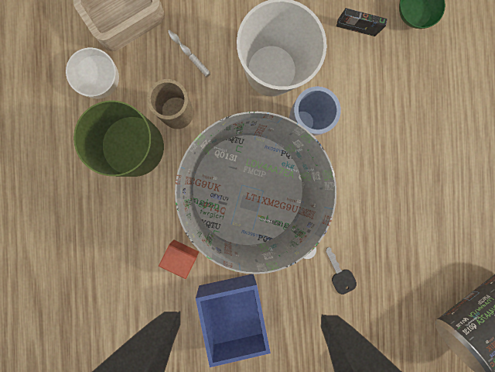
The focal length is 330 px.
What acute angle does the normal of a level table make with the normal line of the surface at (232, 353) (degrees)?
90
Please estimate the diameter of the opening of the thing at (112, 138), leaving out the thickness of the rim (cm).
7.0
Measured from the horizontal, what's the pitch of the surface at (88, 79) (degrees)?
0
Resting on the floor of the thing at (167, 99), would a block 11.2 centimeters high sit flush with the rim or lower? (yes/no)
no
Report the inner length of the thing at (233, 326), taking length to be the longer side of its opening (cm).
6.7
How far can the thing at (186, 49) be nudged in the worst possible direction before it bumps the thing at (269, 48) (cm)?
4.1
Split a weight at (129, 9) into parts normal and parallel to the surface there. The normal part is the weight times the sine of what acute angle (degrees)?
90
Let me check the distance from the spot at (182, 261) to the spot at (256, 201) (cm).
10.9
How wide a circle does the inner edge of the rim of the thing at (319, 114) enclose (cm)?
3.9
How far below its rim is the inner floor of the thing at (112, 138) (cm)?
6.9
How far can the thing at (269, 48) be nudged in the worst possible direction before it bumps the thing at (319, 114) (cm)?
0.5
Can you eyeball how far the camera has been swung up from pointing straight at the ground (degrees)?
4
